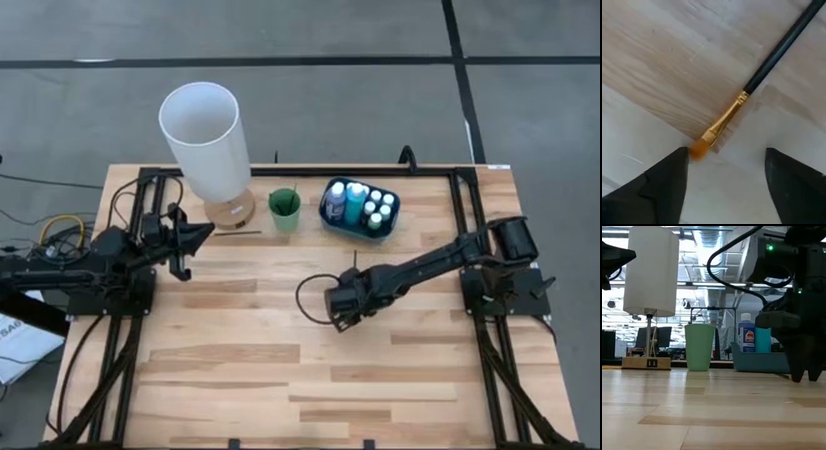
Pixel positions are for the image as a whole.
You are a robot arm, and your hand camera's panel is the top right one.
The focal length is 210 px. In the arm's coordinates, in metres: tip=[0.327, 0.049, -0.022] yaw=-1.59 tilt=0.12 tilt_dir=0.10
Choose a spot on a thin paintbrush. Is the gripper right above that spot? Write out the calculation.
Thin paintbrush: pixel (760, 69)
Going straight down, the gripper lands at: (727, 156)
Error right in the image ≈ 0.013 m
Error up in the image ≈ 0.043 m
Image right, in the arm's axes = (cos(yaw), sin(yaw)) = (cos(-1.59), sin(-1.59)) = (-0.019, -1.000)
Image up, in the arm's axes = (-sin(yaw), cos(yaw)) = (1.000, -0.019)
Move = error right · image right + error up · image up = 0.013 · (-0.019, -1.000) + 0.043 · (1.000, -0.019) = (0.043, -0.014) m
New position = tip + move = (0.327, 0.049) + (0.043, -0.014) = (0.370, 0.035) m
Distance to move = √(0.043² + (-0.014)²) = 0.045 m
Lined up (within 0.02 m)? 0.045 ≥ 0.02, so no
